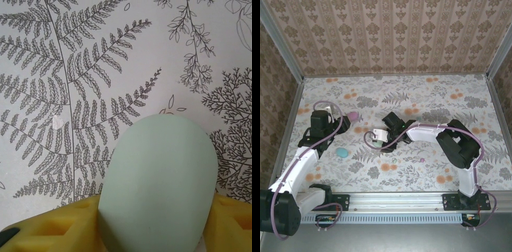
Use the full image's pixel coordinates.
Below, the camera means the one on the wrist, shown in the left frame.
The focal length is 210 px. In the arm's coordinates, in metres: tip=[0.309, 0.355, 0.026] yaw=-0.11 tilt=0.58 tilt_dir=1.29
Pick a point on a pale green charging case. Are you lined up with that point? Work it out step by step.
Pale green charging case: pixel (160, 174)
Spot straight below the gripper: (154, 203)
Offset right in the picture ~ 0.001 m
Offset up in the picture ~ 0.014 m
Picture right, in the arm's axes = (cos(yaw), sin(yaw)) = (cos(-0.11), sin(-0.11)) = (0.994, -0.110)
Picture up, in the arm's axes = (-sin(yaw), cos(yaw)) = (0.110, 0.994)
Move = offset right * picture right + offset up * picture up = 0.001 * (0.994, -0.110) + 0.014 * (0.110, 0.994) = (0.003, 0.014) m
Target = tip + move = (0.309, 0.355) + (0.003, 0.014) = (0.312, 0.369) m
Distance to move = sqrt(0.003**2 + 0.014**2) = 0.014 m
Lined up (within 0.02 m)? 0.014 < 0.02, so yes
